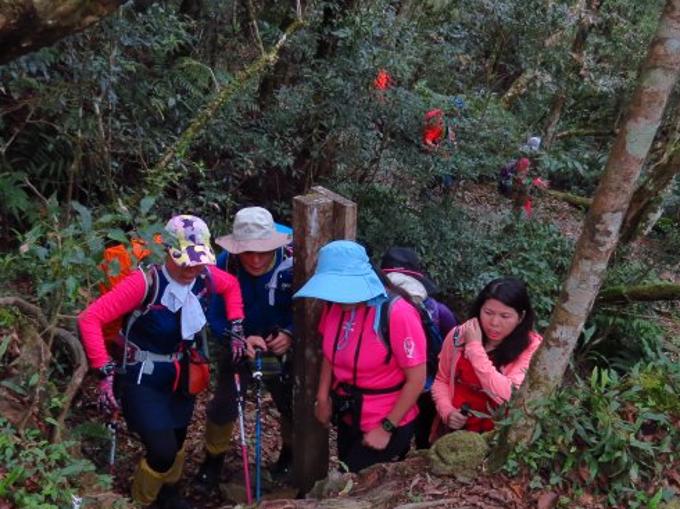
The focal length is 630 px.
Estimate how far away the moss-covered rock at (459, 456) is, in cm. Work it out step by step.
Opposite edges: (428, 450), (489, 450)
Physical size: about 36.6 cm
Apparent size = 489 - 428 = 61 px
Distance from the camera = focal length * physical size / apparent size = 630 * 36.6 / 61 = 378.0 cm
